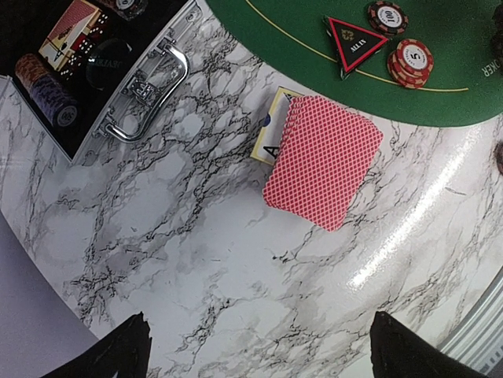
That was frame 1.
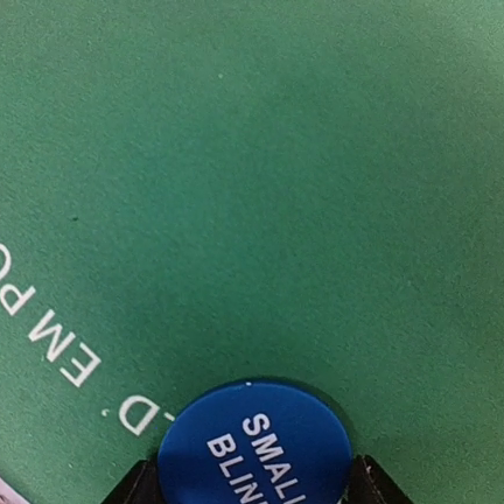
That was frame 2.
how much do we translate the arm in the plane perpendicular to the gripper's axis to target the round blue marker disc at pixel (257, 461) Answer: Right 0.0in / up 0.3in
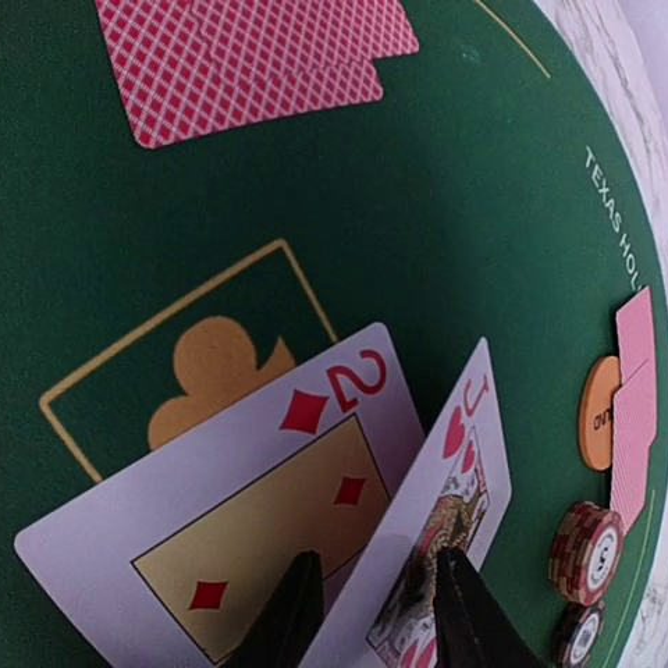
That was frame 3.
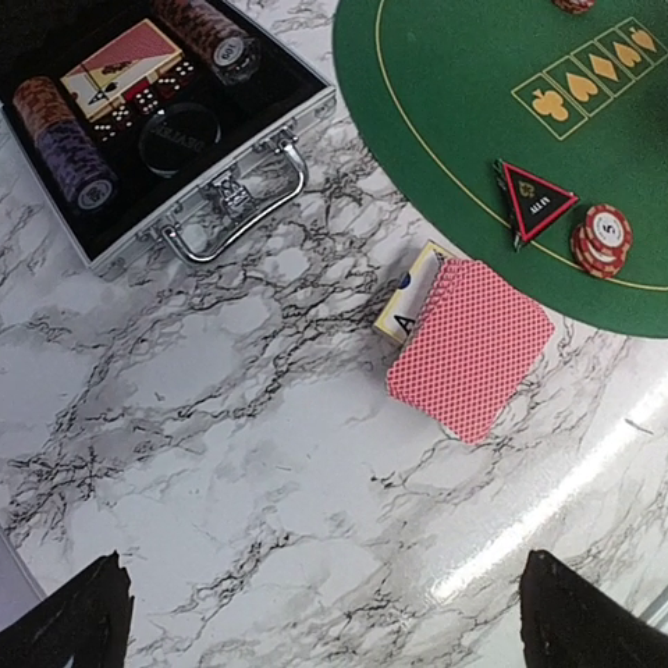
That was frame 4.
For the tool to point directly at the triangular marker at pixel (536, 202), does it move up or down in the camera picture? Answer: Up
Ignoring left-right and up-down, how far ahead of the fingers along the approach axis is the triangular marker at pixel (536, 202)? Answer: 9.5in
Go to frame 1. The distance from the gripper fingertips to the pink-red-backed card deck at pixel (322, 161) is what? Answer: 5.4in
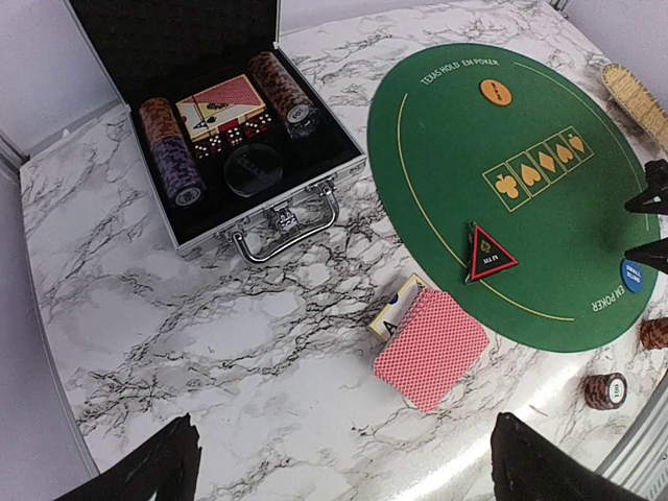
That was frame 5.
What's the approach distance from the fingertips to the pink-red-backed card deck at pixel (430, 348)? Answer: 6.4in
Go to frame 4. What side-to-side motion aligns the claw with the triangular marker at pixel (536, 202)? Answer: Right 5.8in
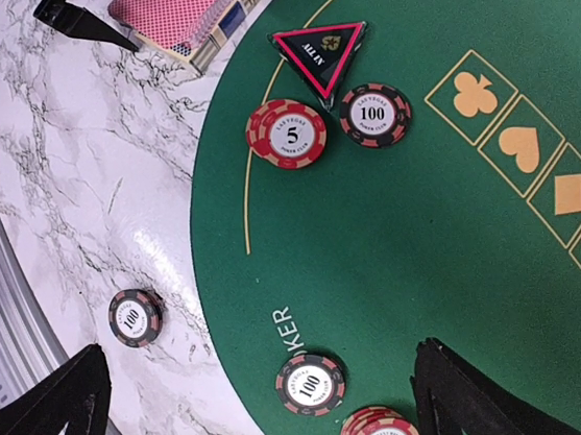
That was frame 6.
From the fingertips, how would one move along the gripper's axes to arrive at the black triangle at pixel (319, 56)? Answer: Right 1.5in / up 2.6in / forward 6.7in
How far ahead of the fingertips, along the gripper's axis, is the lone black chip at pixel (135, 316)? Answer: 3.9in
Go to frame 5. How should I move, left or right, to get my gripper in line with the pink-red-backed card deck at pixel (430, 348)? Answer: Right
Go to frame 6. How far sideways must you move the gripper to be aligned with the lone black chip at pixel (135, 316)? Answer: Left 3.3in
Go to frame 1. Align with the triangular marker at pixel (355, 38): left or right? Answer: Right
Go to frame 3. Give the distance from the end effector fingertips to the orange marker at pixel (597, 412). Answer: 4.9in
